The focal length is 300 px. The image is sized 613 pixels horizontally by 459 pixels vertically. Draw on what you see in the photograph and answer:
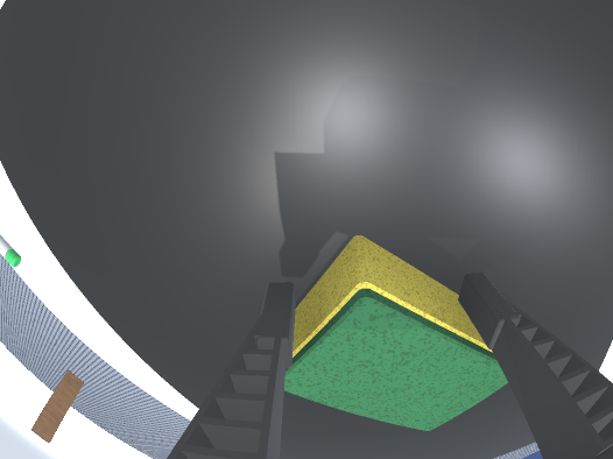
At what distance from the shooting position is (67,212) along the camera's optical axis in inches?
4.96

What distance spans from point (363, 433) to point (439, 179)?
0.215 m

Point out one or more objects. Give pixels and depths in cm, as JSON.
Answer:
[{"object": "sponge", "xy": [388, 343], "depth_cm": 9.0}]

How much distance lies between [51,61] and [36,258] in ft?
0.455

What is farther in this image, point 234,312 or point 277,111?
point 234,312

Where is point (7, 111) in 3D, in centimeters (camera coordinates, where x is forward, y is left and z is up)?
(9.9, 17.2, 6.9)

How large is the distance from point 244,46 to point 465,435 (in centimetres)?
33.5

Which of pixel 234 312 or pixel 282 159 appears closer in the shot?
pixel 282 159

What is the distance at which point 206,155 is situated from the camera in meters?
0.107

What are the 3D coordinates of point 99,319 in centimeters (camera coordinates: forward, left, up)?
(17.0, 14.8, -6.3)

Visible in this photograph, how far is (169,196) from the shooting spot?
11.6 centimetres

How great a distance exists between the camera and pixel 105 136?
105mm

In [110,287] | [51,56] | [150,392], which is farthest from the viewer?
[150,392]

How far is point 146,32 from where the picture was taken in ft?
0.276

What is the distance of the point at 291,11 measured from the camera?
0.080 meters

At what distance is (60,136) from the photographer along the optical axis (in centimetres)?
10.6

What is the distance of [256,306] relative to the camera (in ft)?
0.462

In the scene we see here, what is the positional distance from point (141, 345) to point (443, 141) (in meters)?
0.211
